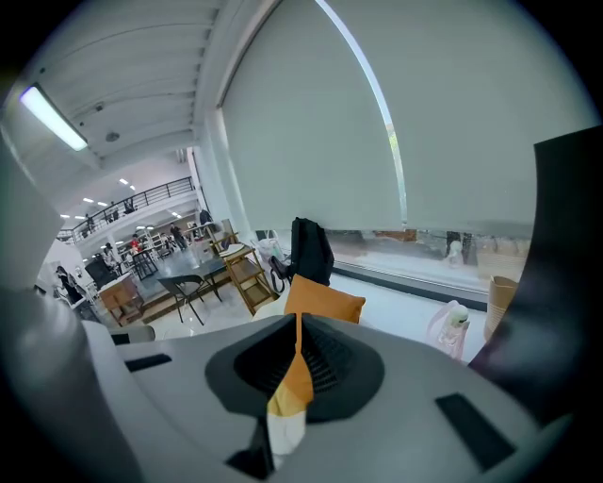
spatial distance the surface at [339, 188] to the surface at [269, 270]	0.99 metres
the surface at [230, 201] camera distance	1.64 metres
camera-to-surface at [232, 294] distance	1.80 metres
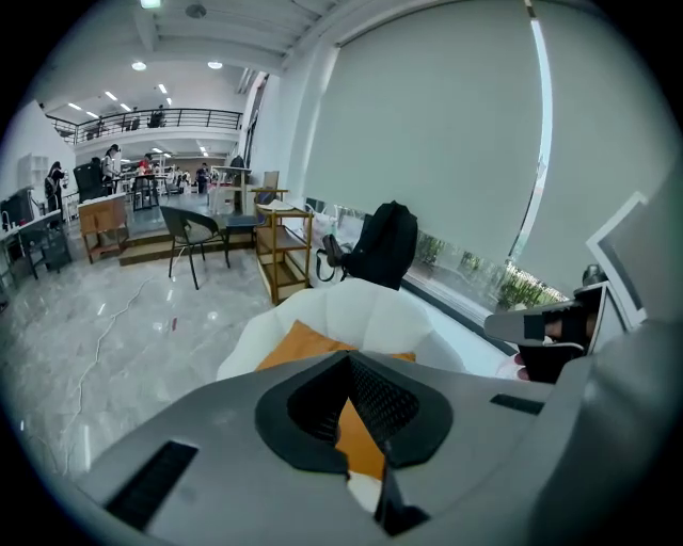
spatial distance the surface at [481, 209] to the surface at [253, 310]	1.44 metres
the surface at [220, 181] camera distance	1.82 metres
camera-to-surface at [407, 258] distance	0.79 metres
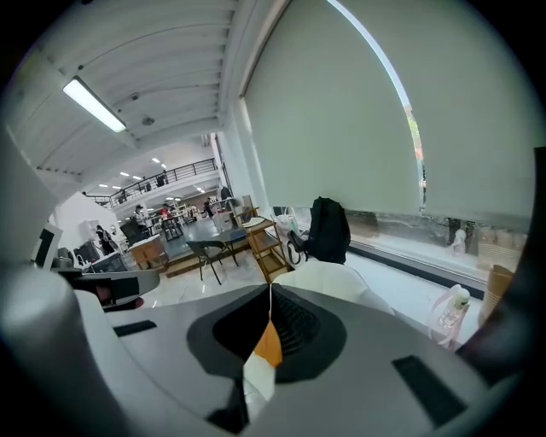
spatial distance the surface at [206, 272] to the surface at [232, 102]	2.68 metres
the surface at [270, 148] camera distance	1.37 metres
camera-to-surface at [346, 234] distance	0.80 metres
